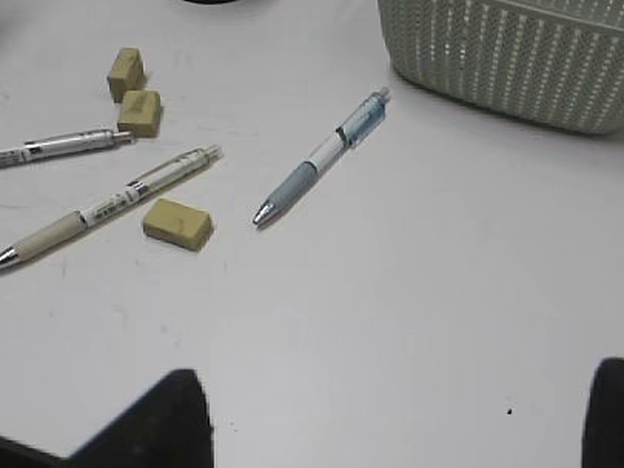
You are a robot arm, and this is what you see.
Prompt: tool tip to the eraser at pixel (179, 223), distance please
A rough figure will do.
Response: Approx. 33cm

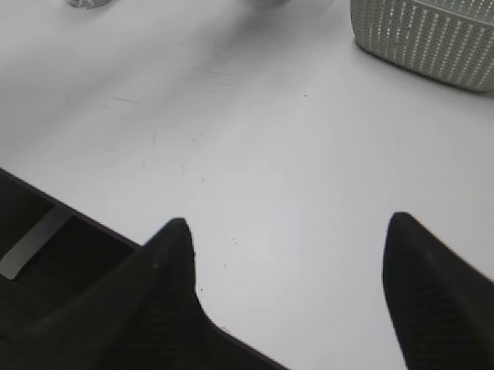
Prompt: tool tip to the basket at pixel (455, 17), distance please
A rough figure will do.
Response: Approx. 37cm

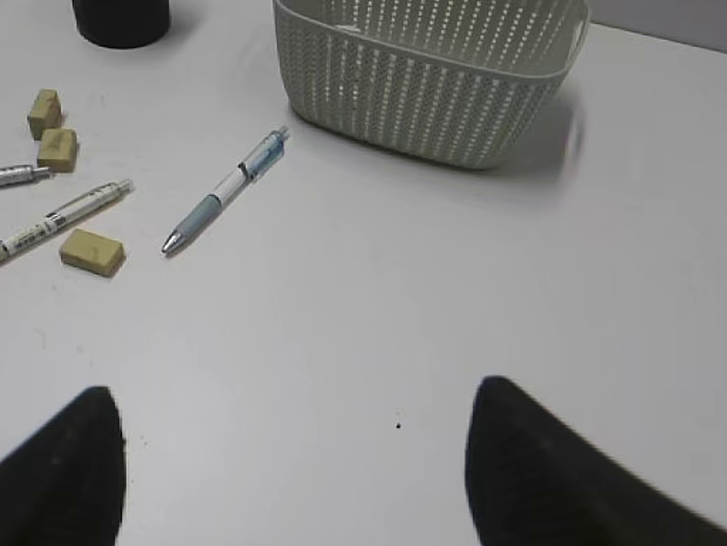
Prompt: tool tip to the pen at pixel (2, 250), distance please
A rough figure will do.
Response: Approx. 35cm

